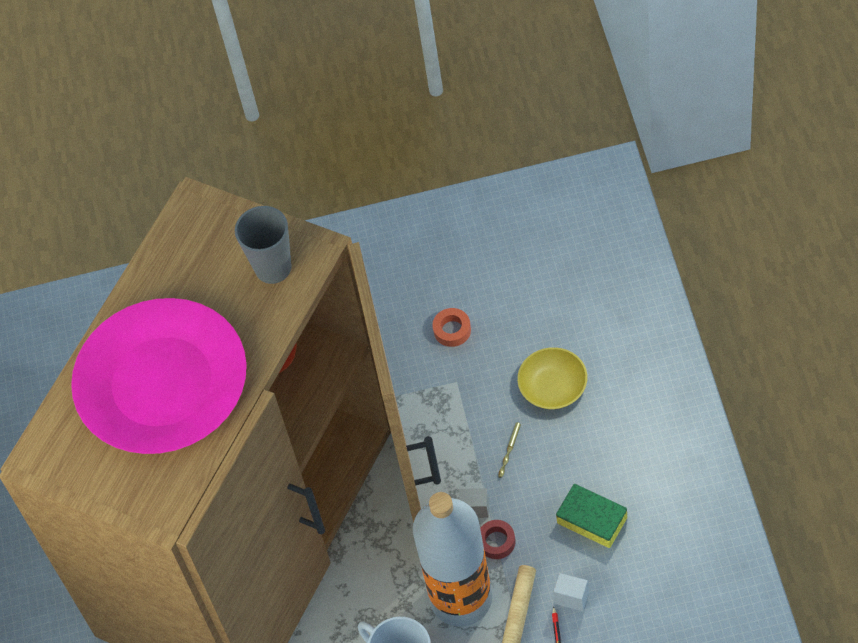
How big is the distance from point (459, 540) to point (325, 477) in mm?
382

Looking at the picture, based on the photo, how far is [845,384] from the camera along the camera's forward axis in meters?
4.16

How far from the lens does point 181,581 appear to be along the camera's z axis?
274.5cm

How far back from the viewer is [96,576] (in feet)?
9.52

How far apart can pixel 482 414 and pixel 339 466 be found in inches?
8.87

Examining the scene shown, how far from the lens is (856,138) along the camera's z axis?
174.17 inches

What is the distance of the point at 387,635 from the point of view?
3.06m

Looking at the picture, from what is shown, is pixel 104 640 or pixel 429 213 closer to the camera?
pixel 104 640

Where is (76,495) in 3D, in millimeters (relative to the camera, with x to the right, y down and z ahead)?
(-424, 210, 2703)

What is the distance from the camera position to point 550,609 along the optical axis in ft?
10.26

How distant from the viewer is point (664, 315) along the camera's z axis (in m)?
3.35

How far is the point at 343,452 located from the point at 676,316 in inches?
21.16

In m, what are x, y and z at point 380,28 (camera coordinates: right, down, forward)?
(-0.102, -0.610, 4.674)

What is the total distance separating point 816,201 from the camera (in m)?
4.36

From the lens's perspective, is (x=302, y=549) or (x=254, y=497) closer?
(x=254, y=497)

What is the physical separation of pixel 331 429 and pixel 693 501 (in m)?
0.54

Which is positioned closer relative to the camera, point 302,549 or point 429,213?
point 302,549
